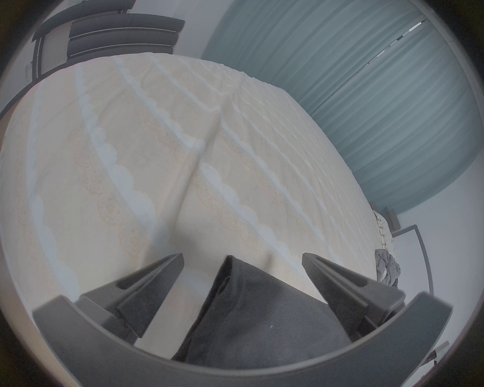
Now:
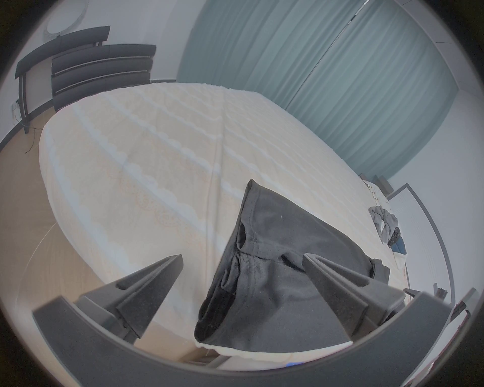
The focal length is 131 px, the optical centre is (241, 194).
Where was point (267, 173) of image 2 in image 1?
[270, 225]
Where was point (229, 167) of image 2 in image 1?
[195, 218]
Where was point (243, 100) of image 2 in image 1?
[265, 93]
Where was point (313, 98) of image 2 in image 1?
[343, 109]
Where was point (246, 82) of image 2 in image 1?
[273, 77]
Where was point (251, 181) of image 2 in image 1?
[231, 260]
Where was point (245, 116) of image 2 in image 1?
[262, 113]
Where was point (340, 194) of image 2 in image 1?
[356, 240]
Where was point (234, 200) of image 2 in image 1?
[183, 303]
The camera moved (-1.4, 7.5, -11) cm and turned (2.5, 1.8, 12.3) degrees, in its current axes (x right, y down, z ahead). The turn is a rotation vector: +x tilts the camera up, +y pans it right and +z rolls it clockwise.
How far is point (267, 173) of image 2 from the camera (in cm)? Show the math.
Same point in image 1: (270, 225)
Lens distortion: small
Without the rotation = (270, 225) rotated by (-2.5, -1.8, -12.3) degrees = (273, 224)
Parallax in y = 224 - 173 = 51 px
Pixels from centre = 224 - 194 = 30 px
Depth = (focal length * move down - pixels from centre * move ahead) / parallax = (131 * 7.5 - 30 * (-11)) / 51 = (982.5 - (-330)) / 51 = 1312.5 / 51 = 25.7 cm
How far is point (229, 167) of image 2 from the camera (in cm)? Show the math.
Same point in image 1: (195, 218)
Lens distortion: small
Without the rotation = (195, 218) rotated by (-2.5, -1.8, -12.3) degrees = (197, 234)
Parallax in y = 234 - 167 = 67 px
Pixels from centre = 234 - 194 = 40 px
Depth = (focal length * move down - pixels from centre * move ahead) / parallax = (131 * 7.5 - 40 * (-11)) / 67 = (982.5 - (-440)) / 67 = 1422.5 / 67 = 21.2 cm
